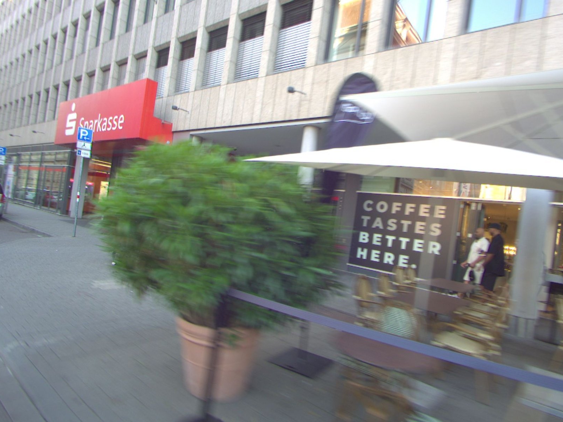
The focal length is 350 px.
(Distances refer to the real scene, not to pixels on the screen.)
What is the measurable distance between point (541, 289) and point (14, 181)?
31.1 m

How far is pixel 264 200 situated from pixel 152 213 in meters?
0.74

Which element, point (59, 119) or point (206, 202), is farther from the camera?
point (59, 119)

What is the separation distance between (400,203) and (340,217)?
333 inches

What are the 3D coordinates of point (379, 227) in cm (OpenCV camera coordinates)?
(308, 48, 1077)

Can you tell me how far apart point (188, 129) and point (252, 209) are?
1064cm

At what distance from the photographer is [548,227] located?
571 centimetres

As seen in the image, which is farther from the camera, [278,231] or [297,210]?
[297,210]

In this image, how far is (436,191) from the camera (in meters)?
2.97

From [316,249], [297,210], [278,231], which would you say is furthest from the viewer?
[316,249]

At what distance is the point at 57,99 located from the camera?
21.2 metres

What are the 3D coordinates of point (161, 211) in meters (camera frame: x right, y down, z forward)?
(-0.72, 0.01, 2.12)

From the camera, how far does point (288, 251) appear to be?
2.33m

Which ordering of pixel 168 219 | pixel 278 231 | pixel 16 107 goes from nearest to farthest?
pixel 168 219, pixel 278 231, pixel 16 107

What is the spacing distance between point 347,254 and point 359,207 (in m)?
8.57

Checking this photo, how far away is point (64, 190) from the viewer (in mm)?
19333

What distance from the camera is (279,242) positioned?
242 centimetres

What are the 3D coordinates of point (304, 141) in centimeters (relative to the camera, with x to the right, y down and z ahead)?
(61, -175, 913)

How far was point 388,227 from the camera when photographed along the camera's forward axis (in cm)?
1059

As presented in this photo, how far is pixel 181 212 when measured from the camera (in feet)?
7.25

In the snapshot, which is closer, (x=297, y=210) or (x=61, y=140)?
(x=297, y=210)

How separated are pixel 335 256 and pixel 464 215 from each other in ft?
25.8

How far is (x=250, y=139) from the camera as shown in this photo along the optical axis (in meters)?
11.5
